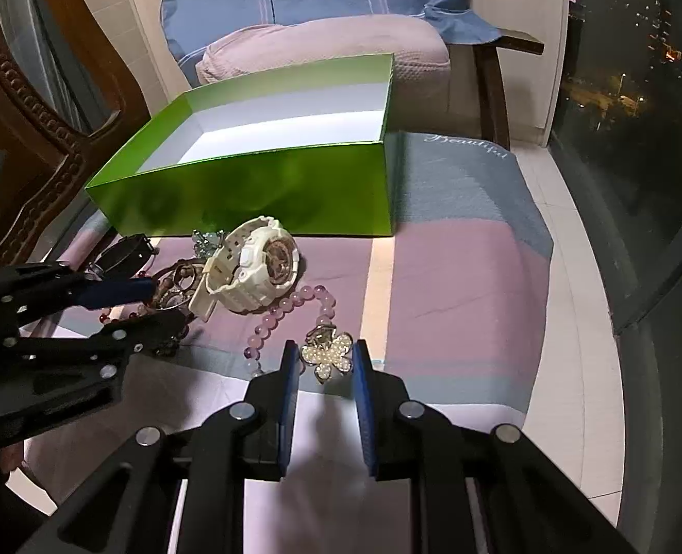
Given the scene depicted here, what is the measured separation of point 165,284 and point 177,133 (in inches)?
9.31

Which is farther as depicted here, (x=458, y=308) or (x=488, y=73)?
(x=488, y=73)

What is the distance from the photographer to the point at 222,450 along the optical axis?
63 millimetres

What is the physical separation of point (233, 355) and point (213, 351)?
0.051ft

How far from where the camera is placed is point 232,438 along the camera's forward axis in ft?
0.221

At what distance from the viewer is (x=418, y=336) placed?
0.167 m

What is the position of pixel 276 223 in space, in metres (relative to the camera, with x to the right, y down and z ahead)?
(-0.040, -0.033, 0.191)

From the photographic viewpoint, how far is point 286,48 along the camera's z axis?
34.1cm

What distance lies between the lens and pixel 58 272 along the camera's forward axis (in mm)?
139

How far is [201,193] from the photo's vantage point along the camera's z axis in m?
0.206

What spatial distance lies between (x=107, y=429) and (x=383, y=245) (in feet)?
0.753

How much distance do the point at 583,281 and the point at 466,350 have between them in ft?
2.410

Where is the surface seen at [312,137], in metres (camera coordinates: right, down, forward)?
(-0.029, -0.146, 0.310)

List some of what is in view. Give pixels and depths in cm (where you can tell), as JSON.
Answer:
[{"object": "white watch", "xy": [255, 266], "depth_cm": 17.1}, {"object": "pink bead bracelet", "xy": [278, 314]}, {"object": "dark window", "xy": [668, 116]}, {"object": "pink cushion", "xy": [322, 49], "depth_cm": 31.9}, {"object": "tiled floor", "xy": [570, 297], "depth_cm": 61.9}, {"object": "pearl flower brooch", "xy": [330, 356], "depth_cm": 12.4}]

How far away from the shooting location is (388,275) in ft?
0.638

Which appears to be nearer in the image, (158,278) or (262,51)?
(158,278)

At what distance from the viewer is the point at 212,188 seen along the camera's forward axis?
201 millimetres

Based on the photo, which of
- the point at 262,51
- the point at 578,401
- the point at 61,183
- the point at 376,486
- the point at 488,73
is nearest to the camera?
the point at 376,486
